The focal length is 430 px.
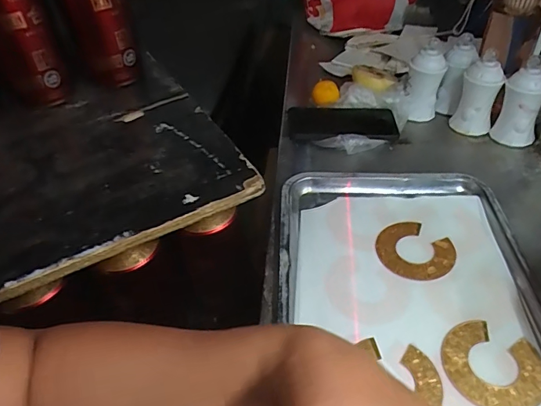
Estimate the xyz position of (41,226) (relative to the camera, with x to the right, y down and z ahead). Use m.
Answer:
(-0.229, 0.023, 0.436)

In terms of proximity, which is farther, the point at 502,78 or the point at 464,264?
the point at 502,78

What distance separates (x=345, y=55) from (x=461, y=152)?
0.35 metres

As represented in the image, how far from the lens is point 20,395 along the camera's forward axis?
10.52 inches

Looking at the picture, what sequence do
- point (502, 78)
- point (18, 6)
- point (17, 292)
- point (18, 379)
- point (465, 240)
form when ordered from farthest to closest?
point (502, 78), point (18, 6), point (465, 240), point (17, 292), point (18, 379)

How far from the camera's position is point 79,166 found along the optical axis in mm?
509

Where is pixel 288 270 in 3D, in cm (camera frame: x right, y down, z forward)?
(1.9, 6.9, 44.3)

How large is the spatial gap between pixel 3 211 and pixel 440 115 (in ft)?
2.03

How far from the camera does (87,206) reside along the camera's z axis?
452 mm

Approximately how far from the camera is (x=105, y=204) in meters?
0.45

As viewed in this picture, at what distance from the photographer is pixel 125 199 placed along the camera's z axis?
0.46 meters

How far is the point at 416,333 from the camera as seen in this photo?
0.40 metres

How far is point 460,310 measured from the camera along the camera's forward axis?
41.9cm

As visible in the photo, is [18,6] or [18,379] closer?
[18,379]

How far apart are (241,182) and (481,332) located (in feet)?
0.89

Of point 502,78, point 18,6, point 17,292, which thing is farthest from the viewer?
point 502,78

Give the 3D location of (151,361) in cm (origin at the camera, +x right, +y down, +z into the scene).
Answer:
(-7.1, 9.5, 26.1)

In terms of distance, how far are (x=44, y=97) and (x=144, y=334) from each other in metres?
0.47

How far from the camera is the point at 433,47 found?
0.63m

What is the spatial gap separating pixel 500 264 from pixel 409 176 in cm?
15.8

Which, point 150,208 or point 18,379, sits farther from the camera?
point 150,208

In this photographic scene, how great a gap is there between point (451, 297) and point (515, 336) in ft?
0.21

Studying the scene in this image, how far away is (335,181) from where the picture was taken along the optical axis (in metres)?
0.55
